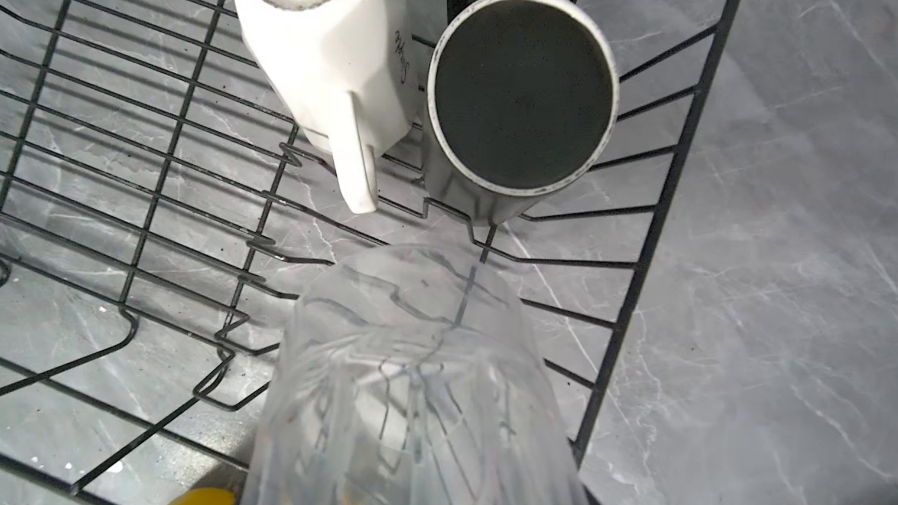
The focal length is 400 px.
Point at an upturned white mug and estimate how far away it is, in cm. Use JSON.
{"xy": [327, 39], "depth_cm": 15.7}
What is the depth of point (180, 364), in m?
0.29
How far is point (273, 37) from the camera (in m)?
0.16
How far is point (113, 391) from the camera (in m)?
0.30
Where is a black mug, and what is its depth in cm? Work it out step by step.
Location: (524, 95)
Edge pixels: (429, 73), (617, 111)
Size in the image = √((617 - 429)² + (111 - 73)²) = 192 px
Physical size ≈ 7.7 cm
Depth = focal length · physical size / size in the image = 400 · 7.7 / 192 = 16.0 cm
